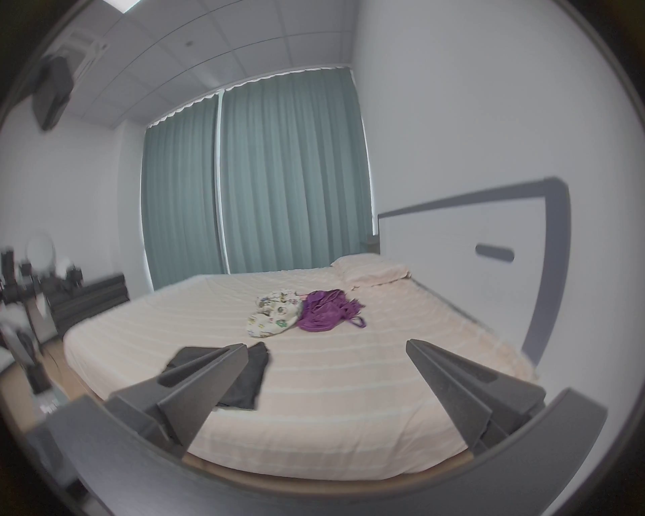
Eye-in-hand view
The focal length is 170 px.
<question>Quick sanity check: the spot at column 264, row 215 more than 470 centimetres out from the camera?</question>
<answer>No</answer>
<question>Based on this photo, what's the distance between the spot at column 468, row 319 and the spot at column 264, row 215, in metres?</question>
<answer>1.973 metres</answer>
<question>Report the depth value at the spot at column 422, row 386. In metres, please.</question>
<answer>0.314 metres</answer>
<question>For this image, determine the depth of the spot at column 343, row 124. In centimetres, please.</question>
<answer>171.1 centimetres</answer>
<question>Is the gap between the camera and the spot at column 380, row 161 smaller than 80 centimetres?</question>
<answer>No</answer>
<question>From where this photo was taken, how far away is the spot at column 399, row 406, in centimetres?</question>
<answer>27.8 centimetres</answer>
